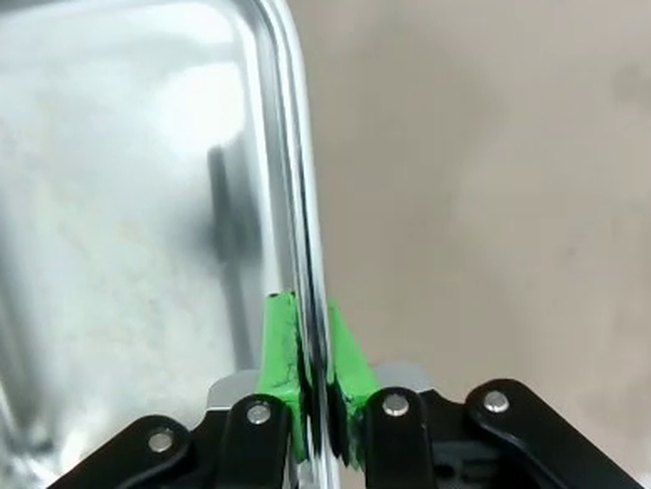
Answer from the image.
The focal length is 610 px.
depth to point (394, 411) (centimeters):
10.5
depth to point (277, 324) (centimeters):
13.6
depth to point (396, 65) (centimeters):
25.4
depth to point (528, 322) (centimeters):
29.6
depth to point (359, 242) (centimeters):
28.2
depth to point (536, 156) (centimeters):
26.8
